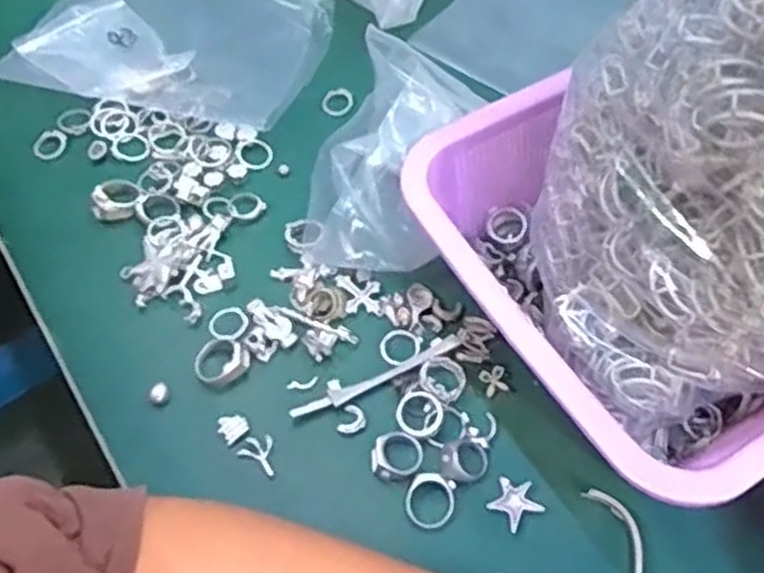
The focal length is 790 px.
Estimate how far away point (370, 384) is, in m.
0.414
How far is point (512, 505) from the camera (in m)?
0.382
